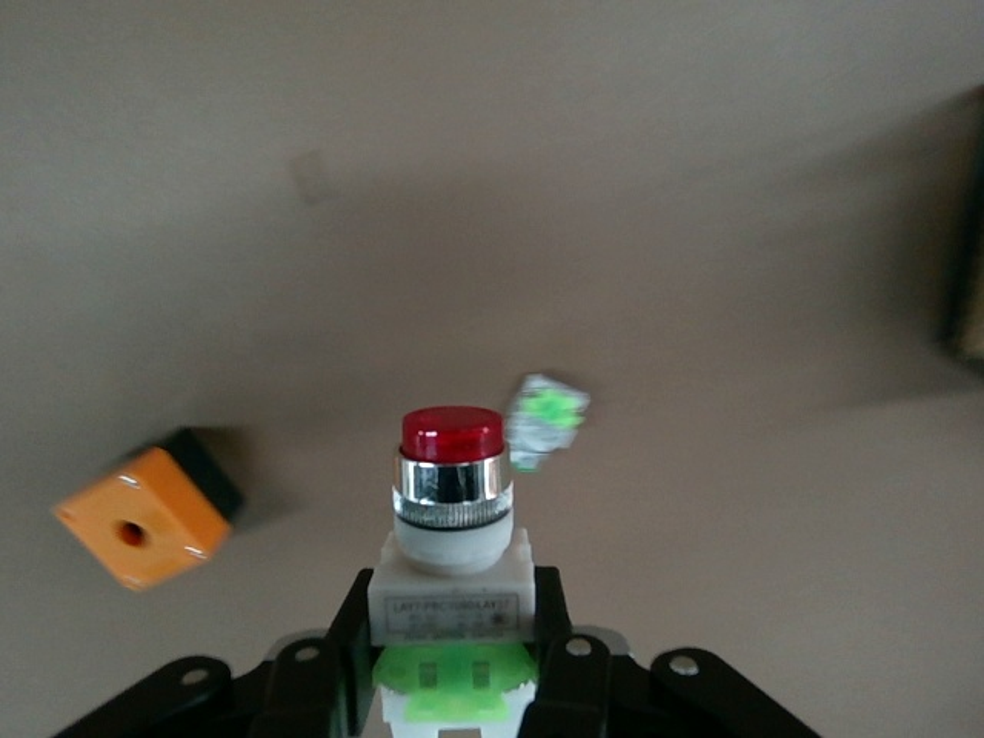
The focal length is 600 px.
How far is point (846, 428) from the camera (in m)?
0.404
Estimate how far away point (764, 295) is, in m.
0.371
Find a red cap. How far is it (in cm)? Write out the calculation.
Position in the image: (452, 434)
Edges: (403, 435), (503, 435)
Span in pixels = 503 - 403 = 100 px
Real span ≈ 2.4 cm
Distance from the camera = focal length · real span / span in pixels = 600 · 2.4 / 100 = 14.4 cm
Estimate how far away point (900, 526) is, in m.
0.434
